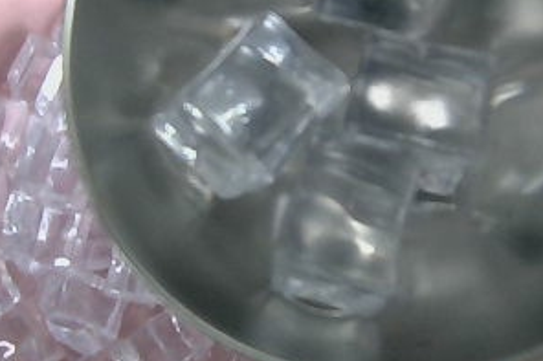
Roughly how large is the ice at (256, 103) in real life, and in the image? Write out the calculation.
True size: about 2.7 cm
Endpoints: (188, 172), (310, 50)
Size in the image = sqrt((310 - 188)^2 + (172 - 50)^2) = 173 px
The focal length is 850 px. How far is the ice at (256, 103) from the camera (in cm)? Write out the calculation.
Depth = focal length * true size / size in the image = 850 * 2.7 / 173 = 13.3 cm
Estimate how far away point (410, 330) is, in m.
0.117
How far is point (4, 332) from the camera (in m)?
0.283
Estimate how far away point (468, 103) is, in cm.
13.3
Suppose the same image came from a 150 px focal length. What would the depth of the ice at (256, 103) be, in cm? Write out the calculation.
Depth = focal length * true size / size in the image = 150 * 2.7 / 173 = 2.3 cm
